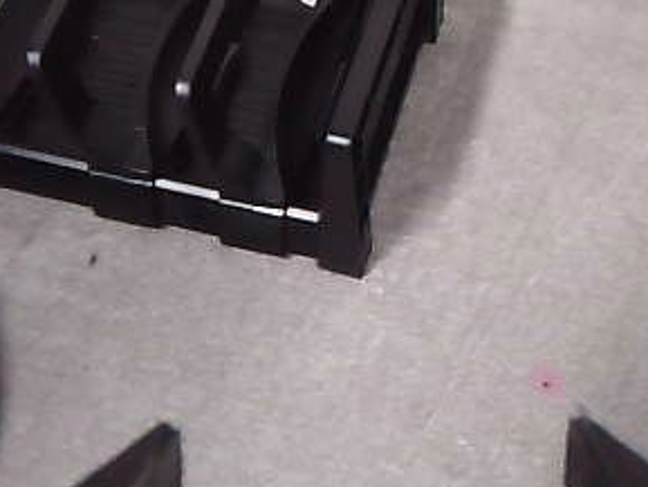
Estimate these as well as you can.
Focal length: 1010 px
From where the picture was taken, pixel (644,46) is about 38 centimetres away.
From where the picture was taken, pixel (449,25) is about 39 centimetres away.
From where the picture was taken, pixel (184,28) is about 37 centimetres away.
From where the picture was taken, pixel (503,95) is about 37 centimetres away.
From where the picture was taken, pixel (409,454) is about 31 centimetres away.
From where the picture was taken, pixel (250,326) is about 34 centimetres away.
